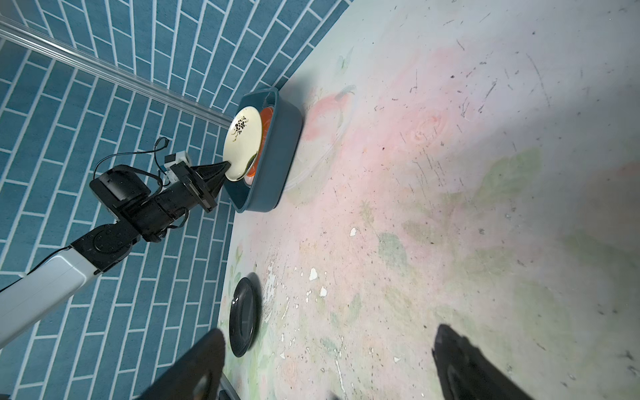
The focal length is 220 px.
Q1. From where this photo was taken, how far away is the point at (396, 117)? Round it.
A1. About 28 centimetres from the camera.

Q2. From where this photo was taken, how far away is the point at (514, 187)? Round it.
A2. About 17 centimetres from the camera.

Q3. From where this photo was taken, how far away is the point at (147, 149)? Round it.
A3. About 69 centimetres from the camera.

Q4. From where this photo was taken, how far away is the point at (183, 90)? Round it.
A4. About 72 centimetres from the camera.

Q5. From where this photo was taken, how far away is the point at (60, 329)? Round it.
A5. About 53 centimetres from the camera.

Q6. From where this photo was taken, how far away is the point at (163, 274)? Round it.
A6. About 67 centimetres from the camera.

